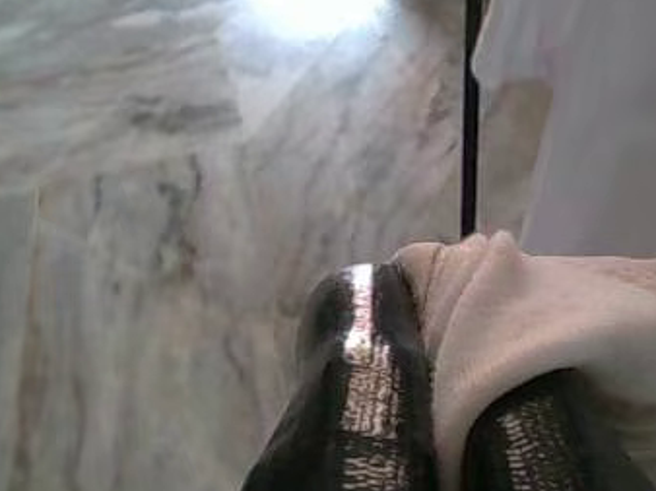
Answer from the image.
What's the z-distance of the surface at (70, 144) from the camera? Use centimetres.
around 116.9 cm
